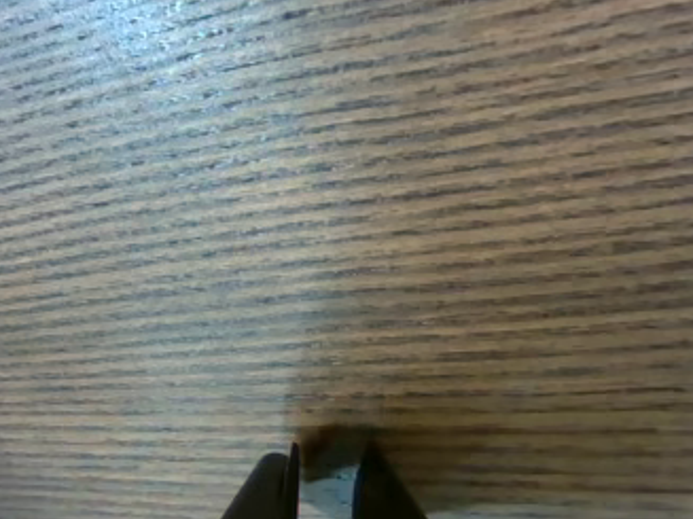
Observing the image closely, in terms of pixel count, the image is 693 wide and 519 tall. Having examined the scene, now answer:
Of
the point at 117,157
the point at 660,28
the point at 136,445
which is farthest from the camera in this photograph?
the point at 136,445

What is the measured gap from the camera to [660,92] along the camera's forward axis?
0.066 metres

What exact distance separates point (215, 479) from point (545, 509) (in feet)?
0.162

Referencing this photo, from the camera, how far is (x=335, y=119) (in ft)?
0.250

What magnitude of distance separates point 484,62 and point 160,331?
5.8 cm

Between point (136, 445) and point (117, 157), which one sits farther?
point (136, 445)

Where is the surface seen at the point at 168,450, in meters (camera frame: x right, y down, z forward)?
(-0.028, 0.030, 0.108)

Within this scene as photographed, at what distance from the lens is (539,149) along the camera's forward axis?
7.1 centimetres

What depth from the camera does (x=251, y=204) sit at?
0.084 metres

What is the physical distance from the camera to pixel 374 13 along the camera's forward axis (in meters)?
0.070

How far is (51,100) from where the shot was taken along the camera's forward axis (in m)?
0.086

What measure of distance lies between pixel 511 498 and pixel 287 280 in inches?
1.64

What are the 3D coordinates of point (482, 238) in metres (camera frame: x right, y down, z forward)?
(0.015, -0.002, 0.078)

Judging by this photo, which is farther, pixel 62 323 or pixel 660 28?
pixel 62 323

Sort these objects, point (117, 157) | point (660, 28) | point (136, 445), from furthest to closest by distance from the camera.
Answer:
point (136, 445)
point (117, 157)
point (660, 28)

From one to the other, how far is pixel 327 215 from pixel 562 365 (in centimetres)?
3.3

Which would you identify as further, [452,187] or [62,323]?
[62,323]

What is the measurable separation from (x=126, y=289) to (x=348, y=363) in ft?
0.108

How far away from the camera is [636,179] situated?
0.229 feet

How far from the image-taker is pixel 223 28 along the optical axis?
7.5 cm

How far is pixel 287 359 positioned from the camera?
9.3 cm

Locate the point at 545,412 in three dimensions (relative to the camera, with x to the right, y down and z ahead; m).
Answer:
(0.024, 0.019, 0.085)

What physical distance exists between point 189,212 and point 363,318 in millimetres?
26
